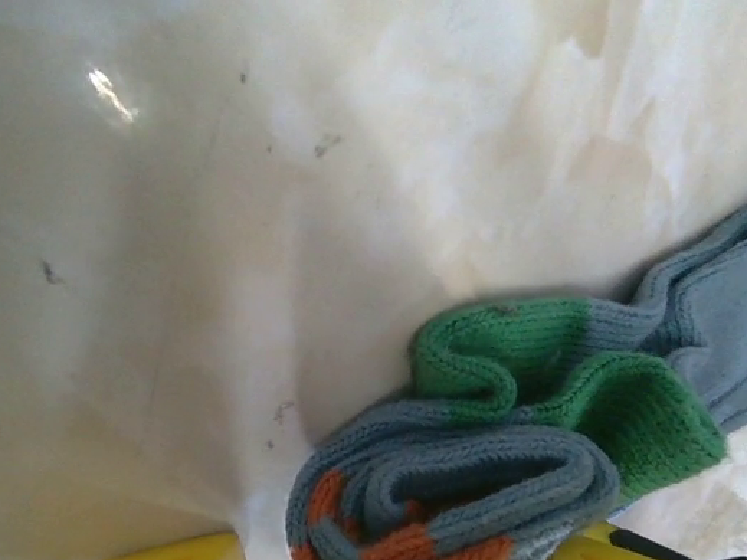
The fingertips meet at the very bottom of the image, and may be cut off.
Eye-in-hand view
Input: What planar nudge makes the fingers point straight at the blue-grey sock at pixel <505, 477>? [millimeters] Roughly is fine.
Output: 18 to the right and 18 up
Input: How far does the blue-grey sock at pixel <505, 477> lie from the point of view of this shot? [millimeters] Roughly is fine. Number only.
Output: 84
